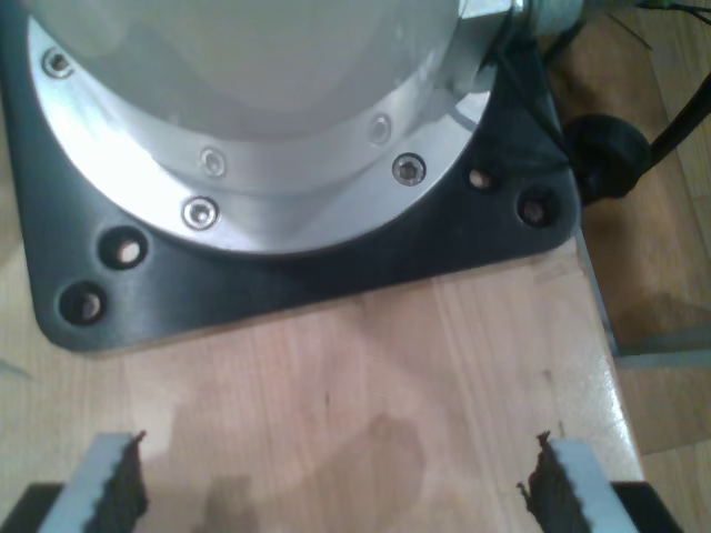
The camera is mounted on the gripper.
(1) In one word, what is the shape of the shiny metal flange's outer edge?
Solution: Circular
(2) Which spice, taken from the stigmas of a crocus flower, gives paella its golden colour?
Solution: Saffron
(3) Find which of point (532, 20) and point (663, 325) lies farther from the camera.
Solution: point (663, 325)
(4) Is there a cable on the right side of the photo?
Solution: Yes, a black cable is visible on the right.
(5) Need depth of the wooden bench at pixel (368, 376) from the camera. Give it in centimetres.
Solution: 18.1 centimeters
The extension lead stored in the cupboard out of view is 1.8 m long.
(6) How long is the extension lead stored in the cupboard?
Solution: 1.8 m
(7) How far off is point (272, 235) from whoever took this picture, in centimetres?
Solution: 16.9 centimeters
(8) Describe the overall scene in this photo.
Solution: A black plate with rounded corners sits on a light wooden surface, with a shiny round metal flange bolted on top of it. A black cable runs off to the right, where a wooden floor can be seen below. The tips of two gripper fingers show at the bottom corners.
